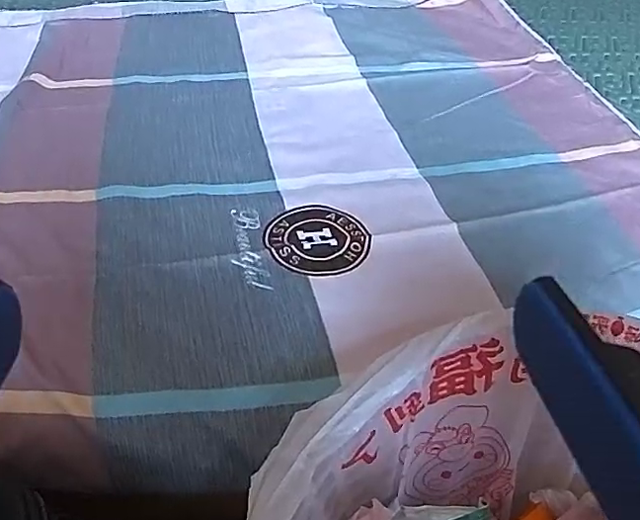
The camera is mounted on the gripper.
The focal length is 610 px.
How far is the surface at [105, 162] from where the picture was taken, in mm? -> 513
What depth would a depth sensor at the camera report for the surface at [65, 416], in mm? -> 342
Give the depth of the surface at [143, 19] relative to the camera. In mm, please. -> 752
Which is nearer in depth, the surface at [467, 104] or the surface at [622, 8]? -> surface at [467, 104]
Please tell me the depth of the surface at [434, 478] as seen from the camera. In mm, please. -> 379
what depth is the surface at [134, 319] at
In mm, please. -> 394
